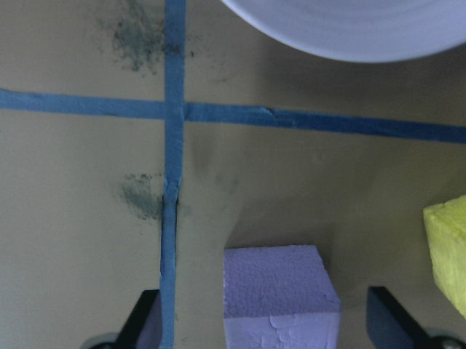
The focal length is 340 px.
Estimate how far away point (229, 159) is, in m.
0.192
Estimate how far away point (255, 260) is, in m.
0.201
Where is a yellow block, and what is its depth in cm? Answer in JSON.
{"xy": [448, 251], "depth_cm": 19.0}
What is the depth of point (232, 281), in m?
0.184
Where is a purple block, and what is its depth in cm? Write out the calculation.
Position in the image: (280, 294)
Edge pixels: (223, 297), (337, 297)
Apparent size = 337 - 223 = 114 px
True size ≈ 5.7 cm
Distance from the camera = focal length × true size / apparent size = 340 × 5.7 / 114 = 17.0 cm
